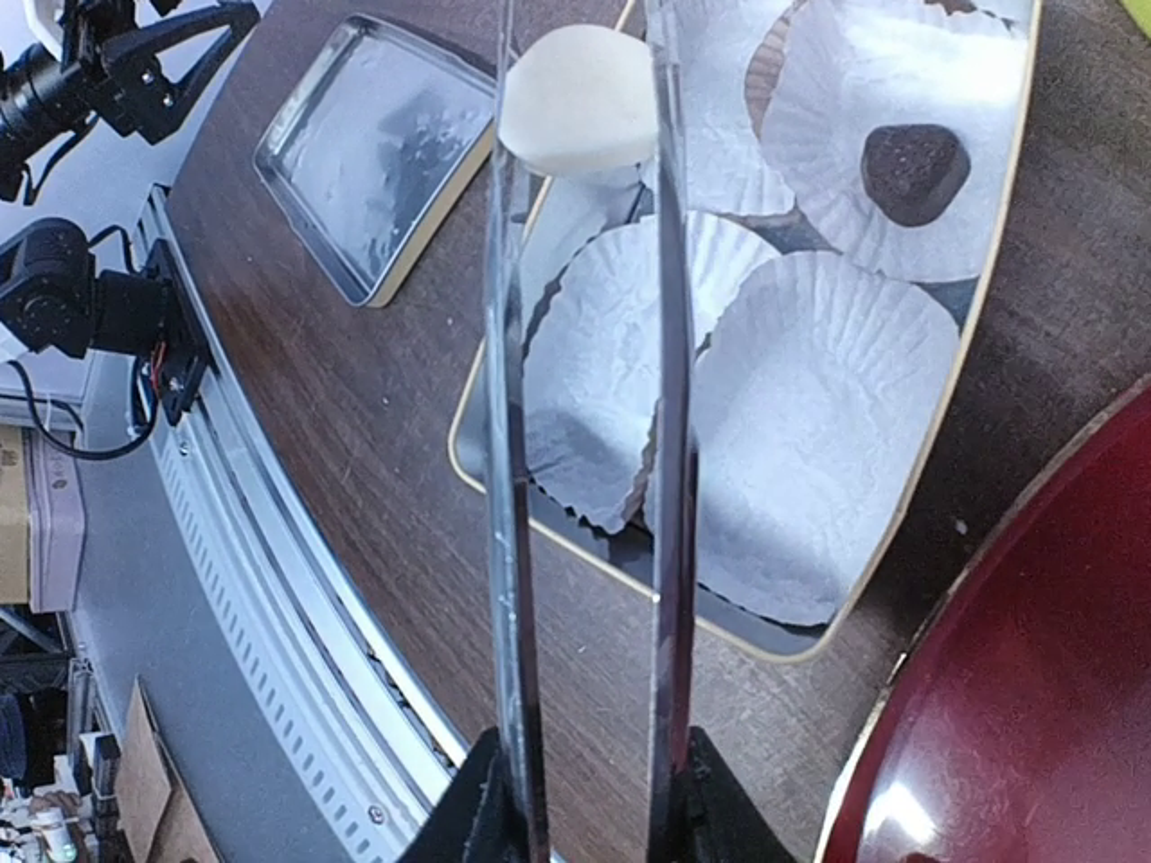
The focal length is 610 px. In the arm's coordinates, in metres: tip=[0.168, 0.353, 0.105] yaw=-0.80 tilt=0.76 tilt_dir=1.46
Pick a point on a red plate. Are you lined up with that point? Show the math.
Red plate: pixel (1061, 720)
Going straight down, the gripper lands at: (755, 646)
Offset right in the image ≈ 0.093 m
Offset up in the image ≈ -0.023 m
Image right, in the arm's axes = (cos(yaw), sin(yaw)) = (cos(-0.80), sin(-0.80)) = (0.697, -0.717)
Image up, in the arm's axes = (-sin(yaw), cos(yaw)) = (0.717, 0.697)
Move = offset right * image right + offset up * image up = 0.093 * (0.697, -0.717) + (-0.023) * (0.717, 0.697) = (0.048, -0.083) m
Target = tip + move = (0.168, 0.353) + (0.048, -0.083) = (0.216, 0.270) m
Length of the move = sqrt(0.048^2 + (-0.083)^2) = 0.096 m
Lined up (within 0.02 m)? 0.096 >= 0.02, so no
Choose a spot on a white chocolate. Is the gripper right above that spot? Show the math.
White chocolate: pixel (576, 97)
Going straight down, the gripper lands at: (755, 646)
Offset right in the image ≈ 0.008 m (measured in the arm's xy plane; from this camera angle, the point appears left of the landing spot)
Offset up in the image ≈ 0.108 m
Image right, in the arm's axes = (cos(yaw), sin(yaw)) = (cos(-0.80), sin(-0.80)) = (0.697, -0.717)
Image up, in the arm's axes = (-sin(yaw), cos(yaw)) = (0.717, 0.697)
Move = offset right * image right + offset up * image up = 0.008 * (0.697, -0.717) + 0.108 * (0.717, 0.697) = (0.083, 0.070) m
Target = tip + move = (0.168, 0.353) + (0.083, 0.070) = (0.251, 0.423) m
Length of the move = sqrt(0.083^2 + 0.070^2) = 0.109 m
Lined up (within 0.02 m)? 0.109 >= 0.02, so no
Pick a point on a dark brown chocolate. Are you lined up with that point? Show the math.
Dark brown chocolate: pixel (914, 168)
Going straight down, the gripper lands at: (755, 646)
Offset right in the image ≈ 0.062 m
Offset up in the image ≈ 0.128 m
Image right, in the arm's axes = (cos(yaw), sin(yaw)) = (cos(-0.80), sin(-0.80)) = (0.697, -0.717)
Image up, in the arm's axes = (-sin(yaw), cos(yaw)) = (0.717, 0.697)
Move = offset right * image right + offset up * image up = 0.062 * (0.697, -0.717) + 0.128 * (0.717, 0.697) = (0.135, 0.045) m
Target = tip + move = (0.168, 0.353) + (0.135, 0.045) = (0.303, 0.398) m
Length of the move = sqrt(0.135^2 + 0.045^2) = 0.142 m
Lined up (within 0.02 m)? 0.142 >= 0.02, so no
